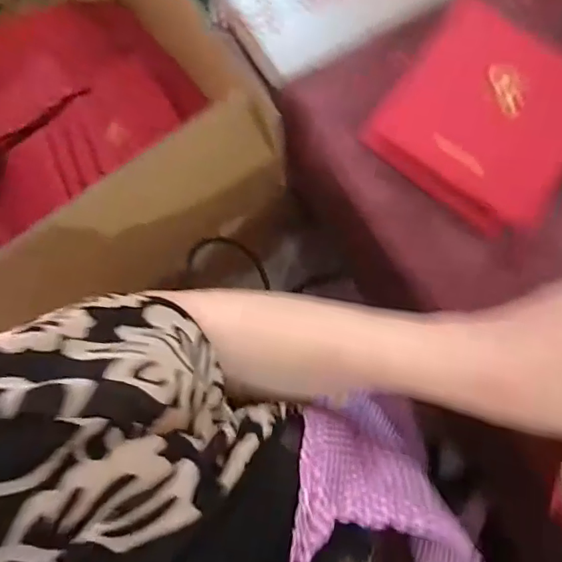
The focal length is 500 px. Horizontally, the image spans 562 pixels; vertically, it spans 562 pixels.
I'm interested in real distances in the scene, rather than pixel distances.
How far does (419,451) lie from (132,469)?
448mm

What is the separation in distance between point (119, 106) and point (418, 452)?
0.569 meters

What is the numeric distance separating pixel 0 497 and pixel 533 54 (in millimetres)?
428

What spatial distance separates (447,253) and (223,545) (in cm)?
26.3

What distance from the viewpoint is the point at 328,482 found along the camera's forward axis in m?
0.259

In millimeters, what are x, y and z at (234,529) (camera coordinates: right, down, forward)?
(-21, 124, 264)

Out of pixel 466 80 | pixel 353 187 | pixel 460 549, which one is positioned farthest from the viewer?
pixel 353 187

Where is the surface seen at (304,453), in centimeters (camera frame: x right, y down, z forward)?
(1.5, 9.1, 27.2)

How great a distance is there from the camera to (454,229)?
0.393m

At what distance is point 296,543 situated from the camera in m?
0.208

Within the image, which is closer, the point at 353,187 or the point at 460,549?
the point at 460,549

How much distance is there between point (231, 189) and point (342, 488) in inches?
11.23

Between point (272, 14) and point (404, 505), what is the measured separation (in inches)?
16.15

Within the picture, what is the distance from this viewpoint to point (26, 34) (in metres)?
0.742

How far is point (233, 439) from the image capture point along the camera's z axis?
240 mm

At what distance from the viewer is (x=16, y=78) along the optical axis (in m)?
0.746

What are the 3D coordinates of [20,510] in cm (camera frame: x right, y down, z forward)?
(-7.0, 6.2, 14.9)

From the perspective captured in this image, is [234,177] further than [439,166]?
Yes

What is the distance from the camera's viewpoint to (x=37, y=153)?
67.0 cm

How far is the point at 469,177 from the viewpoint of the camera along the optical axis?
0.373 metres

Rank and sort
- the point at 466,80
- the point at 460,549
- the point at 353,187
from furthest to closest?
the point at 353,187, the point at 466,80, the point at 460,549

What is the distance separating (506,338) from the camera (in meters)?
0.261

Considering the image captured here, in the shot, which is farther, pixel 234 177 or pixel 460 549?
pixel 234 177
